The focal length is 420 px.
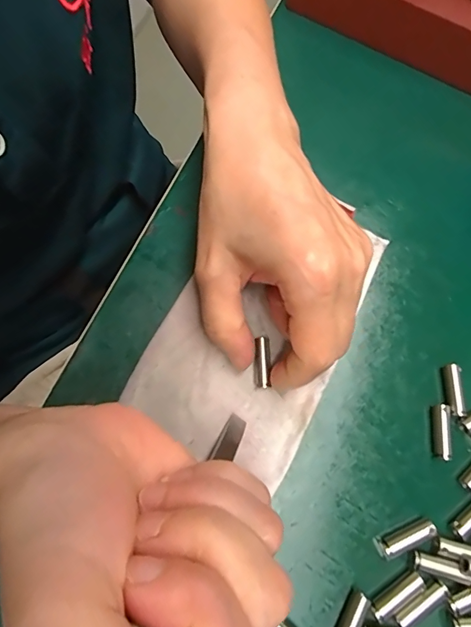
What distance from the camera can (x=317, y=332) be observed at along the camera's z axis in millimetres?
162

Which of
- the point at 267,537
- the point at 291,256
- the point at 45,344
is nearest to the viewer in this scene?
the point at 267,537

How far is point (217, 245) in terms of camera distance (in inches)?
6.91

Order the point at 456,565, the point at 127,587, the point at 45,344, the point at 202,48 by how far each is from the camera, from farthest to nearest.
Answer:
the point at 45,344, the point at 202,48, the point at 456,565, the point at 127,587

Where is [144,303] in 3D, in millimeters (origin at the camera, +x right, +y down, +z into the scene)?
(-48, -6, 221)

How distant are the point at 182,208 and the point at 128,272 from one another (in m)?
0.048

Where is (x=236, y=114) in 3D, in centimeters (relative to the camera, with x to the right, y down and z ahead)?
(0.1, -8.8, 17.8)

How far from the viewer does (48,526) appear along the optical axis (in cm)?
10.5

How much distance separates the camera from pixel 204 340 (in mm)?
208

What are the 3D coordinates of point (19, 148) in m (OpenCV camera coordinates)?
(-0.098, -0.075, 0.187)

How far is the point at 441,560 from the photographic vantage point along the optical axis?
0.184 m

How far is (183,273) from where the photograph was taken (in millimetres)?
224

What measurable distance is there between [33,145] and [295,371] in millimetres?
160

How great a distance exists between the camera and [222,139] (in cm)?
17.6

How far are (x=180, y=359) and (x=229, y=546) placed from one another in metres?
0.099

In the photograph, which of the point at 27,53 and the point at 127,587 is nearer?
the point at 127,587

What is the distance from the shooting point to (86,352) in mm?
213

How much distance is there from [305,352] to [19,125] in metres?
0.158

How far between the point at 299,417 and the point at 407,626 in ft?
0.296

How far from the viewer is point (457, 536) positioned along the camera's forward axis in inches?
7.45

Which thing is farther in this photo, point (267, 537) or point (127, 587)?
point (267, 537)

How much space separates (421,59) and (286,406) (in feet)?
0.787

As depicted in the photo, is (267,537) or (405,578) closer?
(267,537)
